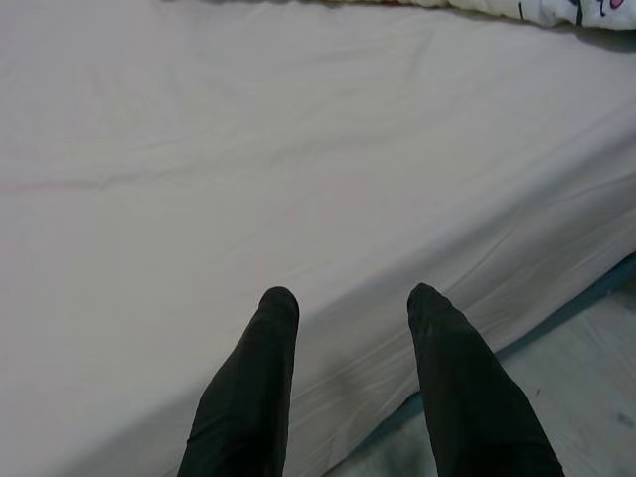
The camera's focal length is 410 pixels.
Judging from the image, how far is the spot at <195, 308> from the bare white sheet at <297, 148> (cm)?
13.2 cm
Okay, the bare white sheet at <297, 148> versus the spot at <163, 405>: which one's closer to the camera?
the spot at <163, 405>
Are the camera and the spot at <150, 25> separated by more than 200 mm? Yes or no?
yes
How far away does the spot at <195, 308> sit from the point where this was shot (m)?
0.239 m
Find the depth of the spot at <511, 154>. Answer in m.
0.244 m
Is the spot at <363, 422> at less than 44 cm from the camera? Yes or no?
yes
